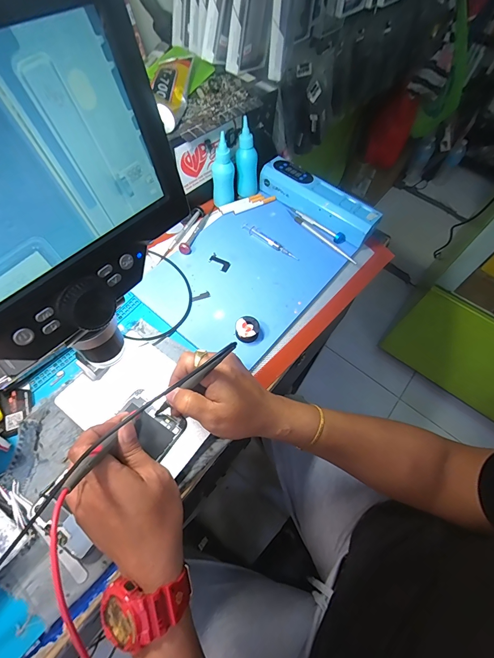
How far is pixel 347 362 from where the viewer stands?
4.358 feet

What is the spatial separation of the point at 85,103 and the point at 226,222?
1.284ft

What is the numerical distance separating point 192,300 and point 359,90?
957mm

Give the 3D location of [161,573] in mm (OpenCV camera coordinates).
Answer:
(-70, 200, 265)

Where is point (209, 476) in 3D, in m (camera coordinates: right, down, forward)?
(-0.064, 0.254, 0.558)

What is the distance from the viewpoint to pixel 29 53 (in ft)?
0.43

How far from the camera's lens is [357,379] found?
1317mm

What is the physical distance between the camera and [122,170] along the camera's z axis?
0.581 ft

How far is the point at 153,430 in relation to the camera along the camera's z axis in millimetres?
361

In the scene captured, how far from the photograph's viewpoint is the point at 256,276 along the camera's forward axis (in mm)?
487

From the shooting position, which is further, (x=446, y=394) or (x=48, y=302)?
(x=446, y=394)

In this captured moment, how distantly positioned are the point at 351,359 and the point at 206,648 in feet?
3.46

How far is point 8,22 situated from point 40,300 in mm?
113

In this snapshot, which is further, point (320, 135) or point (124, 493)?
point (320, 135)

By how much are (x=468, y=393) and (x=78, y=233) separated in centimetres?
138.9

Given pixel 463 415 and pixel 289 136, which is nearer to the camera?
pixel 289 136

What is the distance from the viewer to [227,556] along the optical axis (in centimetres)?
94.6

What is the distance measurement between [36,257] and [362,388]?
4.286 ft

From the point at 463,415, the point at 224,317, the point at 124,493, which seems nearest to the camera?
the point at 124,493

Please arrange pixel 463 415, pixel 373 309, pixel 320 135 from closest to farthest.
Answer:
pixel 320 135, pixel 463 415, pixel 373 309

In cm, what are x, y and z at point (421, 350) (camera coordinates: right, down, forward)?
(63.9, 8.0, 118.9)

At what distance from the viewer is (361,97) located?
3.360 feet

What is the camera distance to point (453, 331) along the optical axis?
3.438 ft
